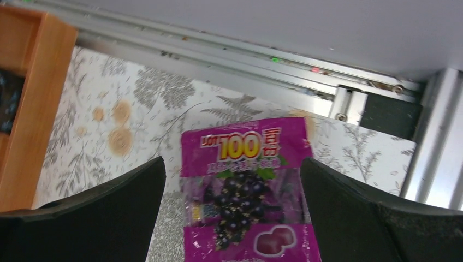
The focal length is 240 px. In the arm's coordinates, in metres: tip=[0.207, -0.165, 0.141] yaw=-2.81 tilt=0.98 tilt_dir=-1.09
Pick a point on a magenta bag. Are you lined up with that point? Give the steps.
Magenta bag: at (248, 225)
Going straight down, the gripper lands at: (253, 159)
Gap right in the picture ≈ -0.005 m
Gap up in the picture ≈ -0.061 m
Picture right, in the arm's axes = (cos(yaw), sin(yaw)) = (cos(-2.81), sin(-2.81)) = (-0.946, -0.326)
Picture up, in the arm's axes = (-sin(yaw), cos(yaw)) = (0.326, -0.946)
Move = gap right × picture right + gap up × picture up = -0.005 × (-0.946, -0.326) + (-0.061) × (0.326, -0.946) = (-0.015, 0.059) m
Goal = tip + move = (0.207, -0.165) + (-0.015, 0.059) = (0.192, -0.106) m
Length of the move = √((-0.015)² + 0.059²) = 0.061 m
Lined up (within 0.02 m)? 0.061 ≥ 0.02, so no
